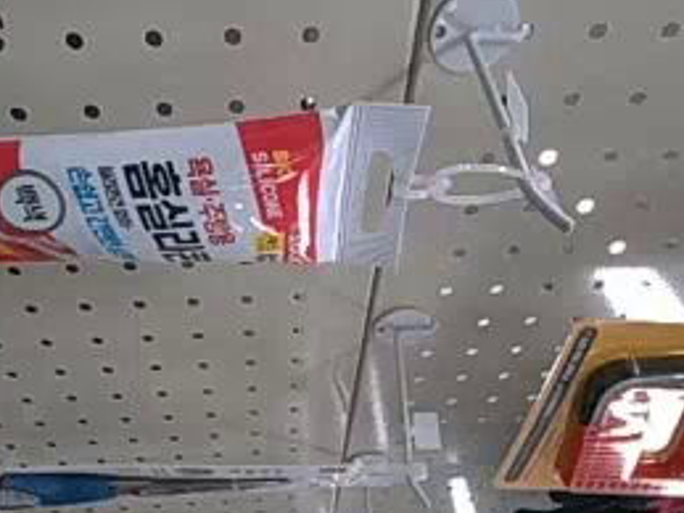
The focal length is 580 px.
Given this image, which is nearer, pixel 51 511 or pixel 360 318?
pixel 360 318

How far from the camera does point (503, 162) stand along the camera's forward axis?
26.7 cm

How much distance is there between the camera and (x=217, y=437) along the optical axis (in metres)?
0.405

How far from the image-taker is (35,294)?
0.282 meters

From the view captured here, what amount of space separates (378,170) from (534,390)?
0.234 metres

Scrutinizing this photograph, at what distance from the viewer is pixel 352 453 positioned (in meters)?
0.449

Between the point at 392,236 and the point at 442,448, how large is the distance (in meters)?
0.339

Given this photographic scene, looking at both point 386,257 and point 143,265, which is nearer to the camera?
point 386,257

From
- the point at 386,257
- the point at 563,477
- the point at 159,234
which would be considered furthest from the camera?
the point at 563,477

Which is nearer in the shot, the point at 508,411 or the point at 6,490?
the point at 6,490

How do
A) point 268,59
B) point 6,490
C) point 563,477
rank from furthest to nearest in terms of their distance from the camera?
point 563,477 > point 6,490 > point 268,59

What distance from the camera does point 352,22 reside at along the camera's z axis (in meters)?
0.212

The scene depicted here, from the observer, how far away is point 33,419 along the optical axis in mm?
359

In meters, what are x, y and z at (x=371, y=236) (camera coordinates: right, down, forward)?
(0.008, -0.006, 0.170)

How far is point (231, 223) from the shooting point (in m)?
0.143

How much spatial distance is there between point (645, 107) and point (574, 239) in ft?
0.250

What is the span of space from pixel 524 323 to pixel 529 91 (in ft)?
0.522

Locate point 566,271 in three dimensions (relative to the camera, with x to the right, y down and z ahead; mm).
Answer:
(122, 8, 328)

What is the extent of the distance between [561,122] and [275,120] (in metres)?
0.164

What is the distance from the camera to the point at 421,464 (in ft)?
0.938

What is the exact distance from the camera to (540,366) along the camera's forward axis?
0.392 metres

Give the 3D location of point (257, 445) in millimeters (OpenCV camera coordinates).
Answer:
(-64, 141, 420)

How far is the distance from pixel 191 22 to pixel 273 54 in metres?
0.032
